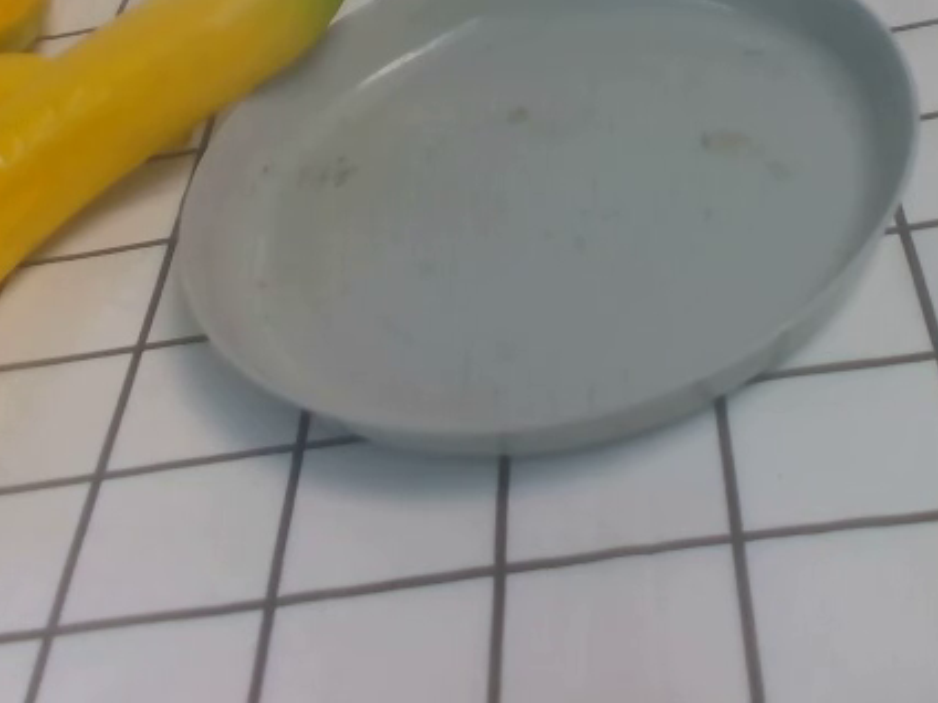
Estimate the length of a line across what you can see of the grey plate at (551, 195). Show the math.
Real size ~ 17.8 cm
Opposite edges: (184, 276), (913, 120)
Size in the image = sqrt((913 - 184)**2 + (276 - 120)**2) = 746 px
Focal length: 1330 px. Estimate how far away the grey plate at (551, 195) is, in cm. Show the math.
Depth = focal length * real size / size in the image = 1330 * 17.8 / 746 = 31.7 cm
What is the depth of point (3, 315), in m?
0.349
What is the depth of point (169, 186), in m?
0.377
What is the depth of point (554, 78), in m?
0.377
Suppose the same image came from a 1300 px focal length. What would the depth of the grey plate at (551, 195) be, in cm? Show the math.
Depth = focal length * real size / size in the image = 1300 * 17.8 / 746 = 31.0 cm
